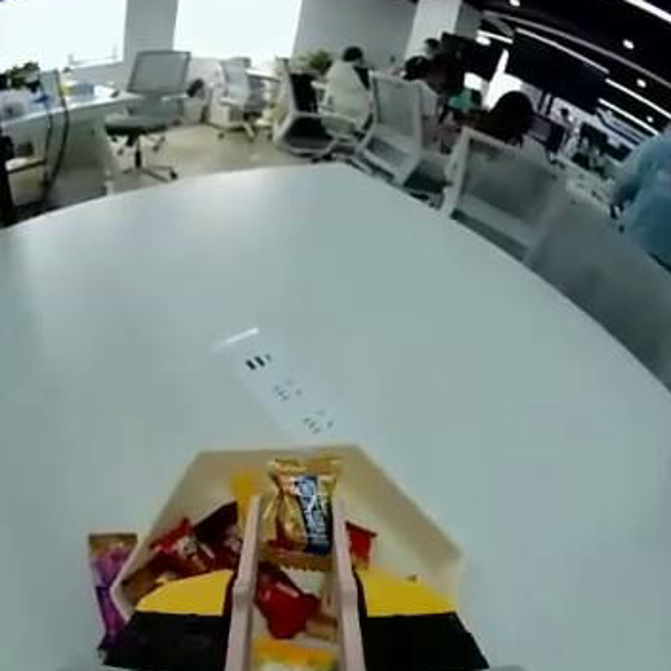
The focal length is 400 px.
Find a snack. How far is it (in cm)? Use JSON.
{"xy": [304, 482], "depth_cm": 14.3}
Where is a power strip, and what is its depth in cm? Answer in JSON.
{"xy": [301, 406], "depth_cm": 35.0}
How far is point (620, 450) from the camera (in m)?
0.378
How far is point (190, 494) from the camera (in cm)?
25.3
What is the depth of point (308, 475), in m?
0.146
